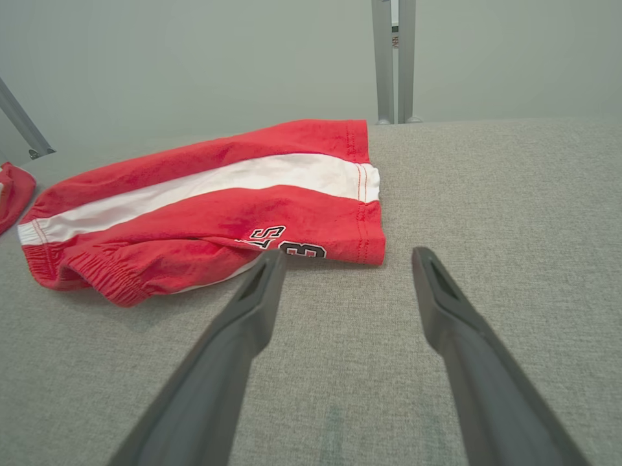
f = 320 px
Weighing pixel [379, 320] against pixel [602, 71] for camera distance, the nearer is pixel [379, 320].
The nearer to the camera, of pixel [161, 40] and pixel [318, 431], is pixel [318, 431].
Along the camera's viewing axis, pixel [232, 329] is 3.0 inches out.
